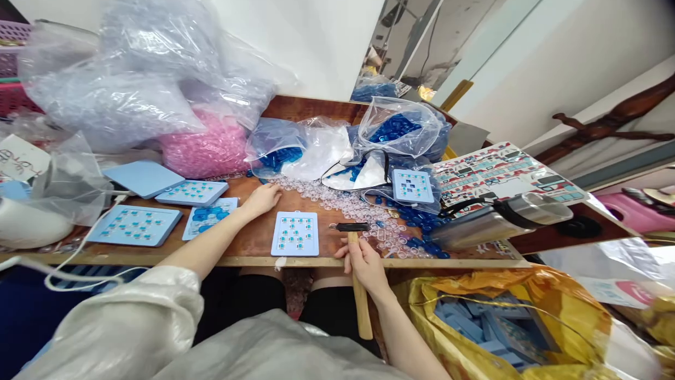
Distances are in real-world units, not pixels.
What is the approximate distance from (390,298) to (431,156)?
52.3cm

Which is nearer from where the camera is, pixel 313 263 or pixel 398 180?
pixel 313 263

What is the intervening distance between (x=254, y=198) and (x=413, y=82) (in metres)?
5.885

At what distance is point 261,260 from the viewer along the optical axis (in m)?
0.336

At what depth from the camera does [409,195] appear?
0.508m

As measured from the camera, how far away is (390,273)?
2.195 ft

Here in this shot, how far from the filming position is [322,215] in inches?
18.07

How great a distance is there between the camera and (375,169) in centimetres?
56.1

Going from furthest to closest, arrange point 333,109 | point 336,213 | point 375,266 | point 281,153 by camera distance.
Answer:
1. point 333,109
2. point 281,153
3. point 336,213
4. point 375,266

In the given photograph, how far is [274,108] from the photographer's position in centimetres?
65.2

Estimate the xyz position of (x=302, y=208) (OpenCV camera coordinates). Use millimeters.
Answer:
(-94, 67, 459)

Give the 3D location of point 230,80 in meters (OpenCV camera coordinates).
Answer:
(-0.297, -0.404, 0.429)

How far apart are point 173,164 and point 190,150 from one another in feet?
0.269

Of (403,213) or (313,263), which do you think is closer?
(313,263)

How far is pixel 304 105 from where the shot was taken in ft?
2.211

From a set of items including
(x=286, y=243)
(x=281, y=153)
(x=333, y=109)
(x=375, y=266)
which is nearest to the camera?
(x=375, y=266)

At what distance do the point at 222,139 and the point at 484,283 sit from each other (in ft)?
2.607

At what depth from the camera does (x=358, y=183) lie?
0.540 metres

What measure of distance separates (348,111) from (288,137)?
1.323 feet

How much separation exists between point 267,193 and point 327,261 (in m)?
0.232

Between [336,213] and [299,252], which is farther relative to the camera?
[336,213]

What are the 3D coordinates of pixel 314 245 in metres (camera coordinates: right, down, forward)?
(-0.051, 0.158, 0.372)

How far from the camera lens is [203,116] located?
16.73 inches
